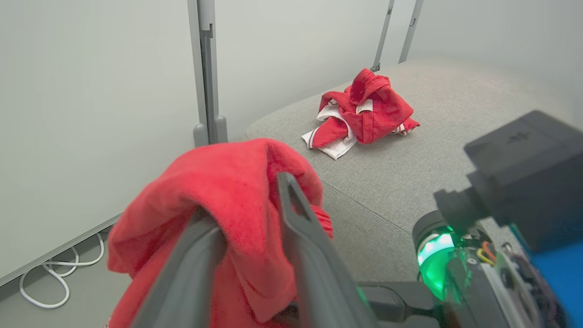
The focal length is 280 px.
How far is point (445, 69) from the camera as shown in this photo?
93.2cm

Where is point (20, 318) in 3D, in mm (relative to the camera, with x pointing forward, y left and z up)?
(513, 578, -333)

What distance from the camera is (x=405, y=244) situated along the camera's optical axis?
37.8cm

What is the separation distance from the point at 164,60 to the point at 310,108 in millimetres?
358

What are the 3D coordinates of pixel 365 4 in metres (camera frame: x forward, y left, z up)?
(1.172, -0.310, 0.666)

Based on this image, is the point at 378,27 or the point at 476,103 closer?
the point at 476,103

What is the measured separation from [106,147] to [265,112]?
544mm

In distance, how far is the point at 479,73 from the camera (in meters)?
0.92

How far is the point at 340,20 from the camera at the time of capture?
3.561 feet

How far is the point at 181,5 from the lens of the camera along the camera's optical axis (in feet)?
1.94

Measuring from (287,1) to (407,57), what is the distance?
87.5 centimetres

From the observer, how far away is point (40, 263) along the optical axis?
22.07 inches

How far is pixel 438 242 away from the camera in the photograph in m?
0.16

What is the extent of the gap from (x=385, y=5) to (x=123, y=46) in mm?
1206

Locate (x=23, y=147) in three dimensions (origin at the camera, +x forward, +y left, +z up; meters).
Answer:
(0.454, 0.498, 0.031)

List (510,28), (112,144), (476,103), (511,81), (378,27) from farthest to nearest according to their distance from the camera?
(378,27), (510,28), (511,81), (476,103), (112,144)

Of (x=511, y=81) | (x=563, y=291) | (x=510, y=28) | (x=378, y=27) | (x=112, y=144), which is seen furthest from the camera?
(x=378, y=27)

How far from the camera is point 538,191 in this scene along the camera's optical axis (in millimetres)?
83

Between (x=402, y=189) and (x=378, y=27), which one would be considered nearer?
(x=402, y=189)

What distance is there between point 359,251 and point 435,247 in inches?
10.48

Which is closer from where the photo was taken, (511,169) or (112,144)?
(511,169)

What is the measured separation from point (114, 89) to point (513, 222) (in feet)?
2.17

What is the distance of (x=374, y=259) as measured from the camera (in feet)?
1.31
